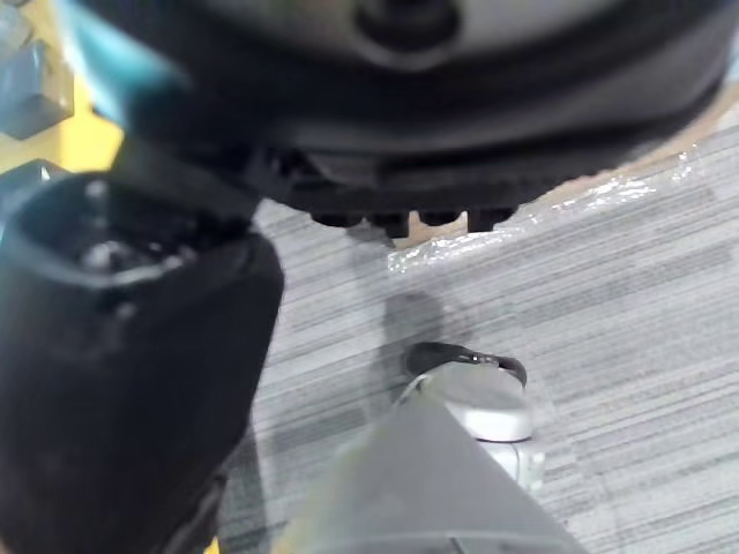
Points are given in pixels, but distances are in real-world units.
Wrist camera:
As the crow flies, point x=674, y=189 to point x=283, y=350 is 0.708 m.
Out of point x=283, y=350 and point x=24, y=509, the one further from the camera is point x=283, y=350.
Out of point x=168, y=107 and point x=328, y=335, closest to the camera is point x=168, y=107.
